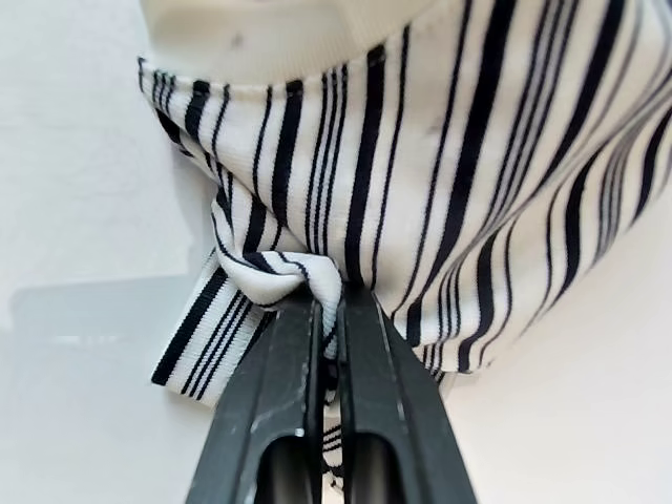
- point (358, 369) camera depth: 62 mm
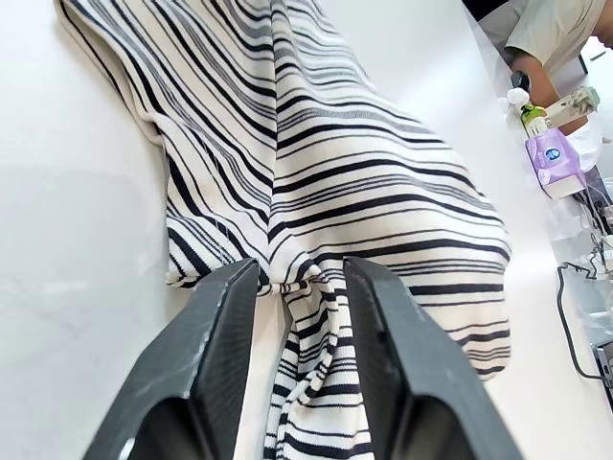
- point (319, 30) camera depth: 219 mm
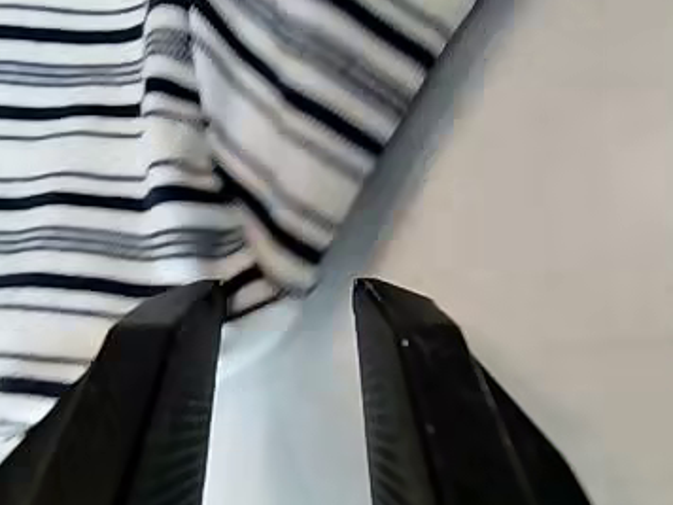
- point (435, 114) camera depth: 120 mm
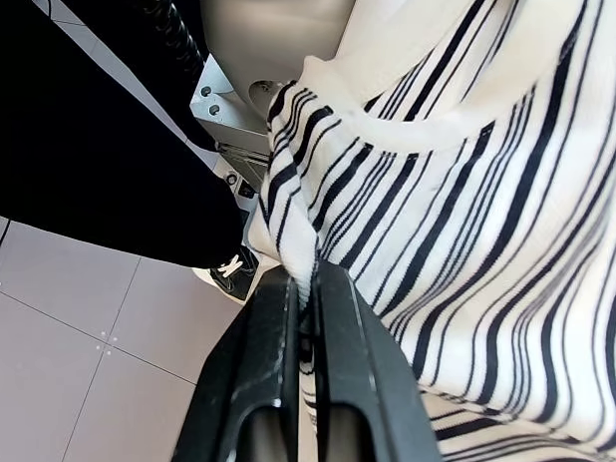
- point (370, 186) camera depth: 110 mm
